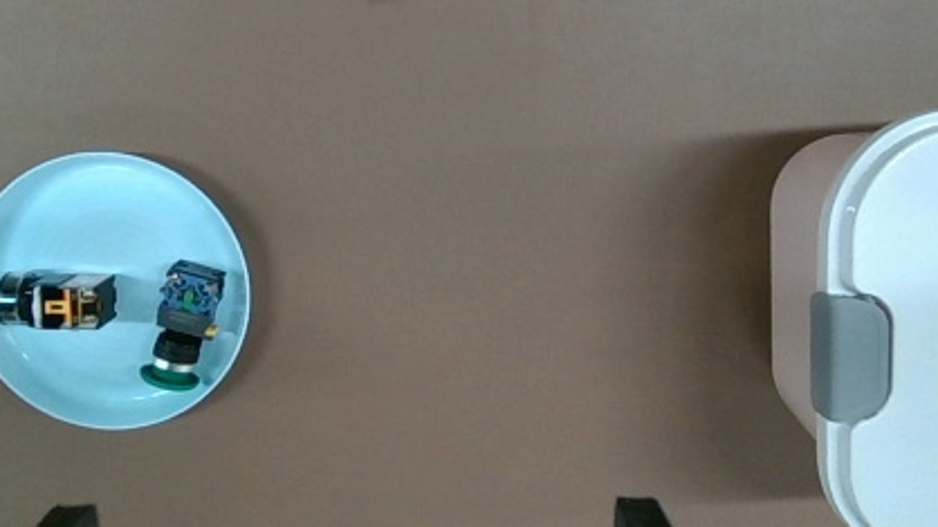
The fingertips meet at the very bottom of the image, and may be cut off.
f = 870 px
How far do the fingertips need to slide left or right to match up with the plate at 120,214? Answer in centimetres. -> 18.6 left
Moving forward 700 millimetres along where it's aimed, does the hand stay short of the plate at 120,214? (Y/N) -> N
